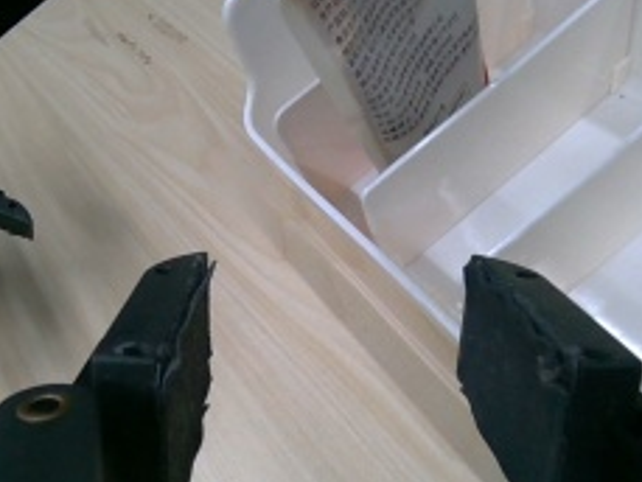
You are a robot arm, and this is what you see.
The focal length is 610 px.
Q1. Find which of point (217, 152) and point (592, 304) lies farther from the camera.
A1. point (217, 152)

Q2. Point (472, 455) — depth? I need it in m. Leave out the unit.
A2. 0.213

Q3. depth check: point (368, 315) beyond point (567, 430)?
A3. yep

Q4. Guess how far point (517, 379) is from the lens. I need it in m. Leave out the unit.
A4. 0.083

